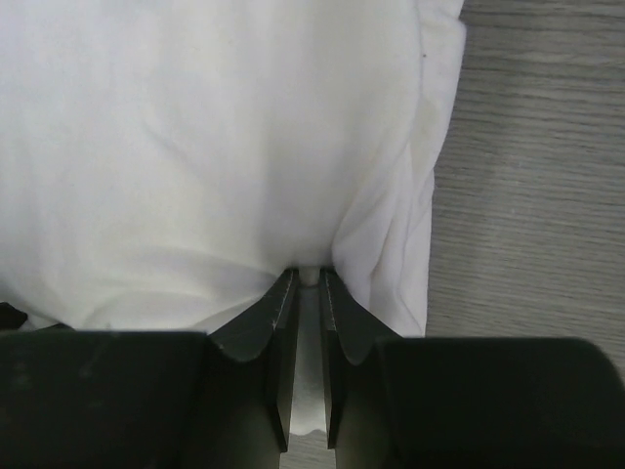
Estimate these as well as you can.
- the surface at (229, 83) depth estimate: 12 cm.
- d(the surface at (224, 113), the surface at (303, 200)): 4 cm.
- the surface at (224, 113) observed depth: 13 cm.
- the surface at (372, 234) depth (from camera): 13 cm.
- camera depth of the surface at (361, 133): 12 cm.
